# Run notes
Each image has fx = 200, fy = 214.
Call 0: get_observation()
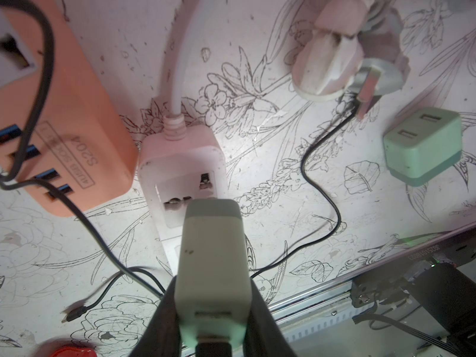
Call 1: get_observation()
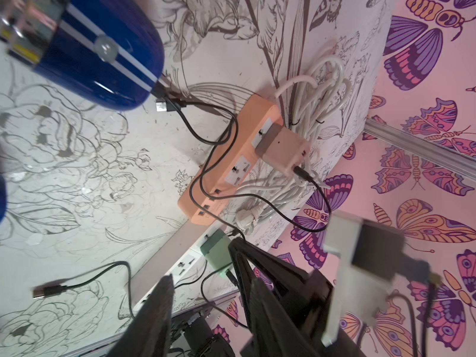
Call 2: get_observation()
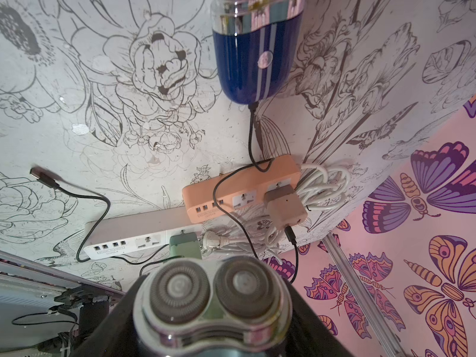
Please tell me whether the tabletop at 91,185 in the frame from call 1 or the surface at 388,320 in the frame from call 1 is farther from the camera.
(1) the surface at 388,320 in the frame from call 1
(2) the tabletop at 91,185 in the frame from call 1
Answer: (1) the surface at 388,320 in the frame from call 1
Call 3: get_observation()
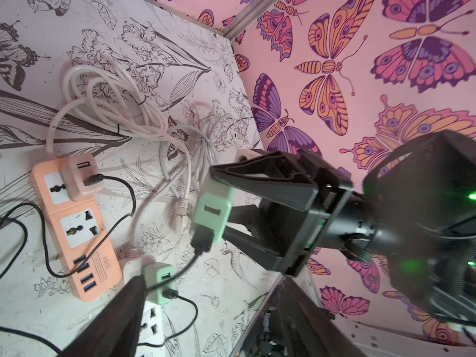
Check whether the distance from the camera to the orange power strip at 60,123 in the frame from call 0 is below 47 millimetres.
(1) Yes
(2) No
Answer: (2) No
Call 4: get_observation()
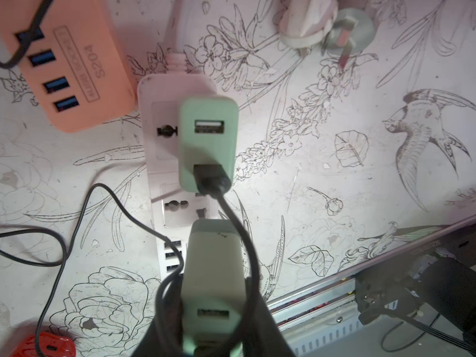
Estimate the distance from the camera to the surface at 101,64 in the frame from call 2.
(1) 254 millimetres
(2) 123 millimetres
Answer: (2) 123 millimetres
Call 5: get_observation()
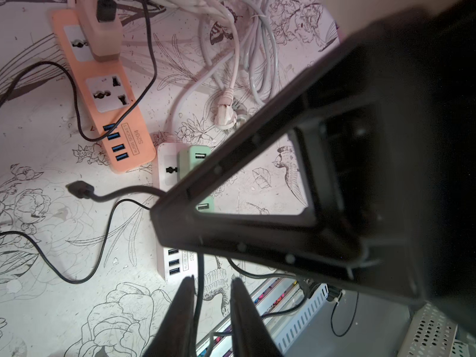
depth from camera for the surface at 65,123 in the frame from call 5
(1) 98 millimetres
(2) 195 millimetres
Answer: (2) 195 millimetres
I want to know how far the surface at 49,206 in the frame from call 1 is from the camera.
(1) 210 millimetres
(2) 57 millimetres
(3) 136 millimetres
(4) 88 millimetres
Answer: (3) 136 millimetres
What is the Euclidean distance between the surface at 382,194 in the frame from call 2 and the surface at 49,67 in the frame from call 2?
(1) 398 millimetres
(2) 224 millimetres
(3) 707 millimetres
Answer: (3) 707 millimetres
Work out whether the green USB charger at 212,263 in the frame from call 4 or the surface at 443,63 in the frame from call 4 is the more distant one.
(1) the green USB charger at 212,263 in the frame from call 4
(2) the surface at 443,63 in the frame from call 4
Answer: (2) the surface at 443,63 in the frame from call 4
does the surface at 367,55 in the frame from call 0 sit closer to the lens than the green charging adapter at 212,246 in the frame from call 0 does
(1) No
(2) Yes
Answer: (1) No
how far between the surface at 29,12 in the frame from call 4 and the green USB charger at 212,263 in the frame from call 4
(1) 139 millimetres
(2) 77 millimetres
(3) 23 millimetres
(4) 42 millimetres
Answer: (1) 139 millimetres
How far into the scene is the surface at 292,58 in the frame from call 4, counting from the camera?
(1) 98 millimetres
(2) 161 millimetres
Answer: (2) 161 millimetres
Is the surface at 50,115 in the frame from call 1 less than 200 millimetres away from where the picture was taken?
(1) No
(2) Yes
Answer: (2) Yes
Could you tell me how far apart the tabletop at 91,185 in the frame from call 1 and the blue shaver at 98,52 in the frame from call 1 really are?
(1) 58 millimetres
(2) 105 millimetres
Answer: (2) 105 millimetres
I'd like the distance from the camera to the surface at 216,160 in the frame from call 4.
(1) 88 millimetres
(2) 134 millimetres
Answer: (1) 88 millimetres
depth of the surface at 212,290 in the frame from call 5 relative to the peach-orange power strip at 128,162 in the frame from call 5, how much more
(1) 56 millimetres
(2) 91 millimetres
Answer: (2) 91 millimetres
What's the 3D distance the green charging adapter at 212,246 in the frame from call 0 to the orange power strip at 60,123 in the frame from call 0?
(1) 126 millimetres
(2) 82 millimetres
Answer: (2) 82 millimetres
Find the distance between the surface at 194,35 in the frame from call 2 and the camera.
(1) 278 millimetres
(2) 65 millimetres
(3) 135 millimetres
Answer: (3) 135 millimetres
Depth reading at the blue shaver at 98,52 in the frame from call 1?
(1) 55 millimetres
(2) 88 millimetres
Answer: (2) 88 millimetres
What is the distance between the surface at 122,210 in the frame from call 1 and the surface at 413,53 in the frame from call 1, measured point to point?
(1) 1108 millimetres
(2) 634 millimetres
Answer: (2) 634 millimetres
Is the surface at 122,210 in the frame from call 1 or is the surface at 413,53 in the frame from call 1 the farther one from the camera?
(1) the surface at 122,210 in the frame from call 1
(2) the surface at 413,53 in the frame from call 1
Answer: (2) the surface at 413,53 in the frame from call 1
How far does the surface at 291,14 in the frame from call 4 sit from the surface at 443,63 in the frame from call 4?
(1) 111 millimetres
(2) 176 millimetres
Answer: (2) 176 millimetres
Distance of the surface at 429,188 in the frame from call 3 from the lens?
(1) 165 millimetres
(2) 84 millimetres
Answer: (1) 165 millimetres
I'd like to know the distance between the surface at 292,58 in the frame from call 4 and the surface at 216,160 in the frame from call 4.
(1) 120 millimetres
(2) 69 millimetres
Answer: (1) 120 millimetres
